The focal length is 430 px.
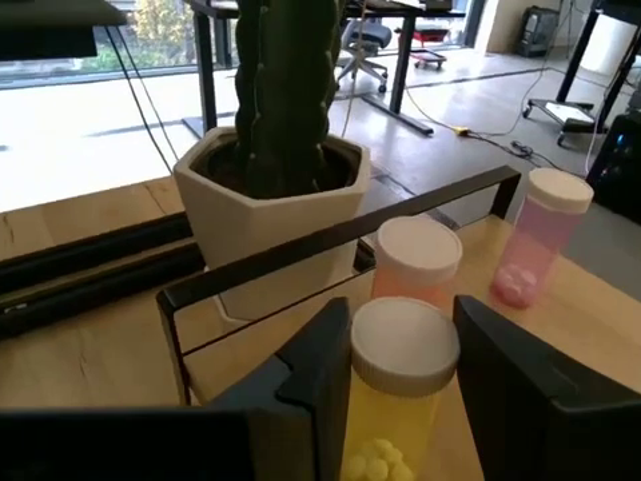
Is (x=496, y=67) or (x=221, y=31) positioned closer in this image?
(x=221, y=31)

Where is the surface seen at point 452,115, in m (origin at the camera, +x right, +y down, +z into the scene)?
(1.003, -0.951, 3.213)

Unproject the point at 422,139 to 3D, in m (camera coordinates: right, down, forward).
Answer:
(0.674, -0.663, 2.797)

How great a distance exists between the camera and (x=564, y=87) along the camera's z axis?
3281mm

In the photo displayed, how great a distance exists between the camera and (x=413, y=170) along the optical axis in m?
2.456

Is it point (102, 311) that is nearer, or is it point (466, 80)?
point (102, 311)

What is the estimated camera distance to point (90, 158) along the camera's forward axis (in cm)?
235.0

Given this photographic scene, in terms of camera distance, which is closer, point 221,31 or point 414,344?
point 414,344

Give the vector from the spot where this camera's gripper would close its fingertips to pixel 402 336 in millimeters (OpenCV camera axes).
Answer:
(-3, 3, -13)

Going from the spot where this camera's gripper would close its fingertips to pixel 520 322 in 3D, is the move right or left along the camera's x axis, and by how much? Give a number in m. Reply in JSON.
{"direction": "right", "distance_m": 0.070}

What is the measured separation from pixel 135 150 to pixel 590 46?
4.209m

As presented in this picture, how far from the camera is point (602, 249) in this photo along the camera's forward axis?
2.018 metres

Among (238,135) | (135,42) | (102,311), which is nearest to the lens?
(238,135)

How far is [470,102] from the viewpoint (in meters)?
3.502

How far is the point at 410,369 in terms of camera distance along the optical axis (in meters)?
0.087

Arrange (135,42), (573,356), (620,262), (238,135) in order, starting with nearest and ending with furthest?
(573,356) → (238,135) → (620,262) → (135,42)

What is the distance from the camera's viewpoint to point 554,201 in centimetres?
16.2

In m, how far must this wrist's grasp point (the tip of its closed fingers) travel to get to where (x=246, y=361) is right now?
0.082

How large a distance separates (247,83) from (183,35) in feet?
11.220

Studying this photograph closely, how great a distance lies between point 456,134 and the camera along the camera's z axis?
291.9 centimetres

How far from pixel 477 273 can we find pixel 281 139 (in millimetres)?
153

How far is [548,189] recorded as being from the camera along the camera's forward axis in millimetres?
165

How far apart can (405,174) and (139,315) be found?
7.122ft

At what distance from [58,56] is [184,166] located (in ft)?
1.515

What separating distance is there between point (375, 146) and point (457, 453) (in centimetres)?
262.7

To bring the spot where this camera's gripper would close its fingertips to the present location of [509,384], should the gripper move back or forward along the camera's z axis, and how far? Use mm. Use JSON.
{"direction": "back", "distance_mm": 39}

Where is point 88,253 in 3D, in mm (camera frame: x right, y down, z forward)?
(-205, 11, 407)
